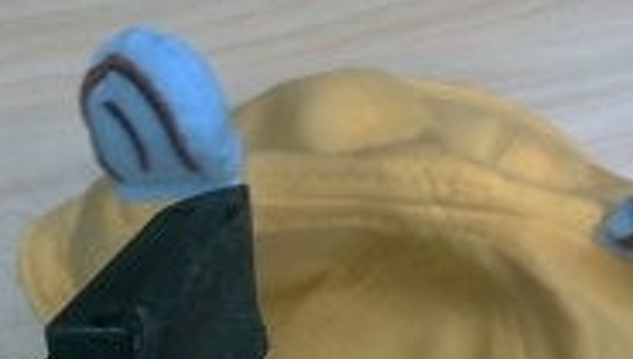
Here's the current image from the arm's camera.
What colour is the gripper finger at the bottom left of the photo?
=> Dark green to black
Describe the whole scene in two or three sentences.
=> A soft yellow fabric hat lies on a pale wood-grain surface, with its opening towards the camera. A rounded blue ear-like piece with brown lines stands up on the left, and part of another blue piece shows at the right edge. A dark gripper finger reaches in from the lower left.
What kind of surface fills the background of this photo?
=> A pale wood-grain surface
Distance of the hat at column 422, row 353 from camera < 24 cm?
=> Yes
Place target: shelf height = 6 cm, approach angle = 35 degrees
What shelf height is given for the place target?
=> 6 cm
